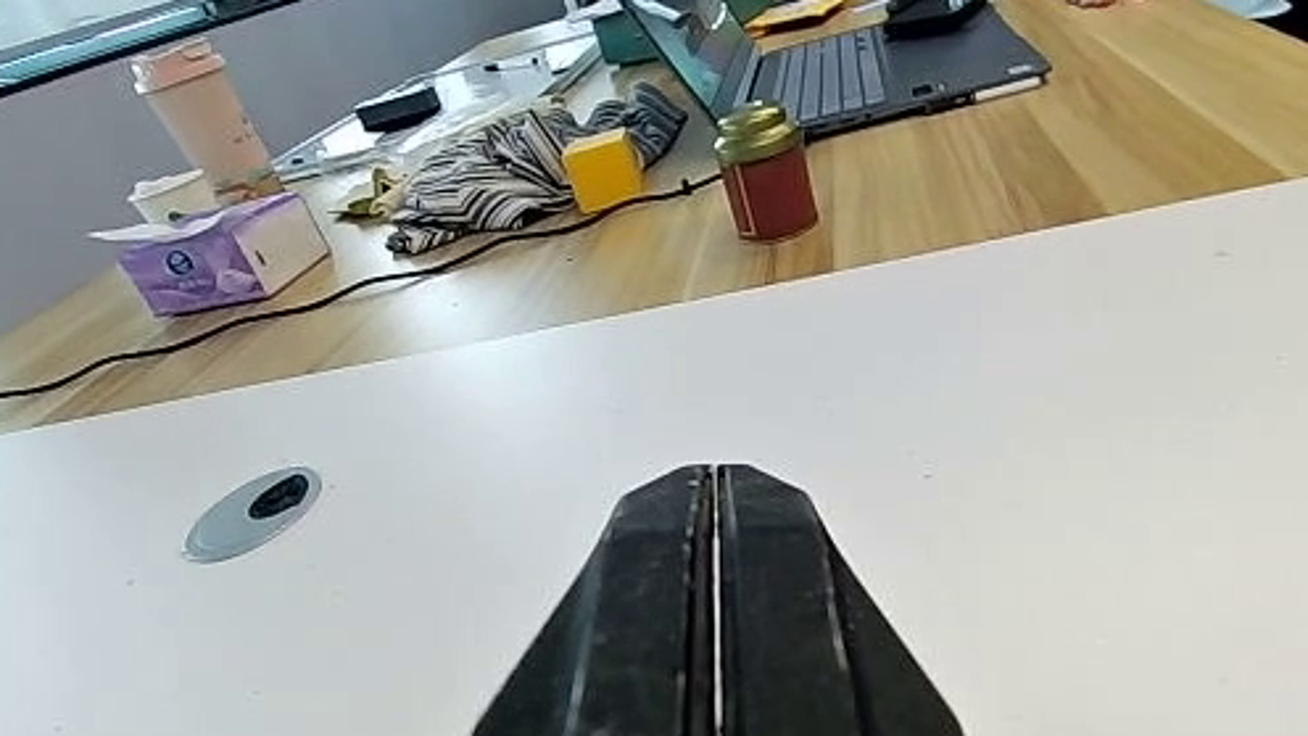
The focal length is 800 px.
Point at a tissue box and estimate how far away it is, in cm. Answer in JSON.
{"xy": [238, 254], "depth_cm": 65.6}
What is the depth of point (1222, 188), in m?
0.391
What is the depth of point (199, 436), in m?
0.448
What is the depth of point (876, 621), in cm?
7.0
